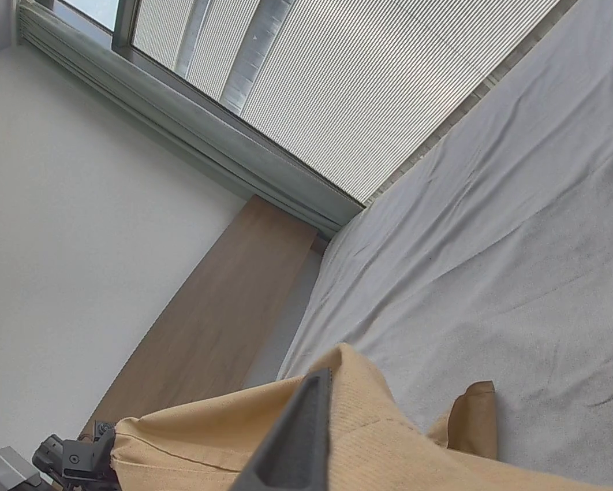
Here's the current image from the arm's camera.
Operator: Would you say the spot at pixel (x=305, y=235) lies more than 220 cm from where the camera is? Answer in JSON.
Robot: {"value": false}
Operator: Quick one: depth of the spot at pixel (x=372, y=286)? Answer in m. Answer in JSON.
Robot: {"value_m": 0.827}
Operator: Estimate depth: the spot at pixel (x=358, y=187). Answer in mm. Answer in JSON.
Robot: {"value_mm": 1456}
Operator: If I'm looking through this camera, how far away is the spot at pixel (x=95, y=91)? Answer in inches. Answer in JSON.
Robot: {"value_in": 57.1}
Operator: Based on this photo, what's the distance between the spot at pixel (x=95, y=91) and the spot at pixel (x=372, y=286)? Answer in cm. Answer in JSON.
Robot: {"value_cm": 187.5}
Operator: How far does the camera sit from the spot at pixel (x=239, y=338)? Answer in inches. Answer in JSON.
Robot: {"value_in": 45.1}
